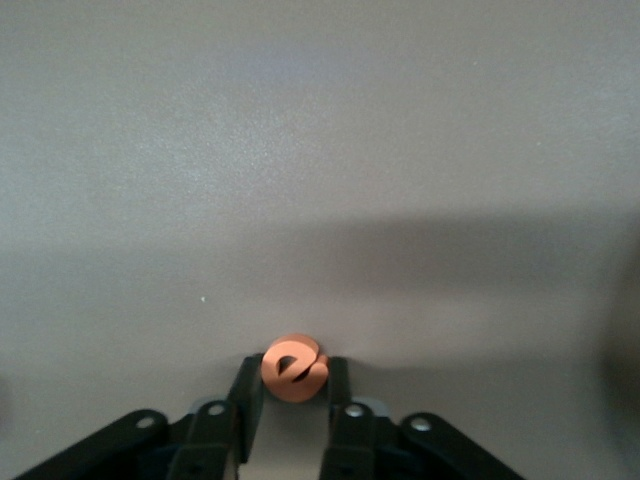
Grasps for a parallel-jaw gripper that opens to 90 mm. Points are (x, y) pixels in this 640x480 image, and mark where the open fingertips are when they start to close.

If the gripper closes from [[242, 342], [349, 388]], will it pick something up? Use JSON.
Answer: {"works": true}

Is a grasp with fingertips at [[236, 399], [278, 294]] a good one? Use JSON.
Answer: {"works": false, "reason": "slips"}

